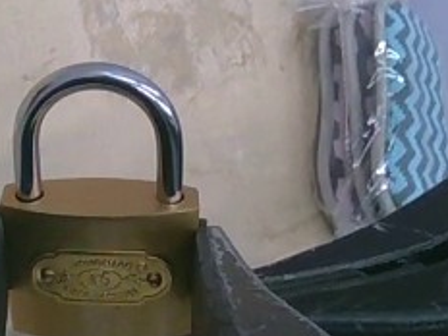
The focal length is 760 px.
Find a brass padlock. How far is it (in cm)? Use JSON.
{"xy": [97, 246], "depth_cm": 13.9}
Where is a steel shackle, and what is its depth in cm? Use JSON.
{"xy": [93, 76], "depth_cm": 13.3}
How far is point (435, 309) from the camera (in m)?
0.15
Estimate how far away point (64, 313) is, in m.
0.14
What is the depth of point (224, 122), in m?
0.40
